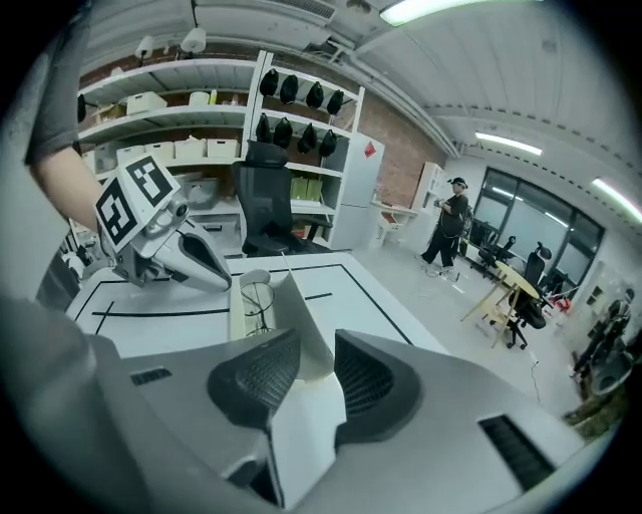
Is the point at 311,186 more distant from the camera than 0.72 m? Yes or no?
Yes
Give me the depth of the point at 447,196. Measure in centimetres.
The estimated depth of the point at 447,196 from the camera is 324.5 cm.
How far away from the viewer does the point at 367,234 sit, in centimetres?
The depth of the point at 367,234 is 243.0 cm.
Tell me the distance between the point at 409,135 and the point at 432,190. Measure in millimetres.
As the crow flies, the point at 409,135 to the point at 432,190 is 1394 mm.
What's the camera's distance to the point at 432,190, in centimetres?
From the lens, the point at 432,190 is about 294.8 cm away.
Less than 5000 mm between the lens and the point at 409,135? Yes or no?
Yes
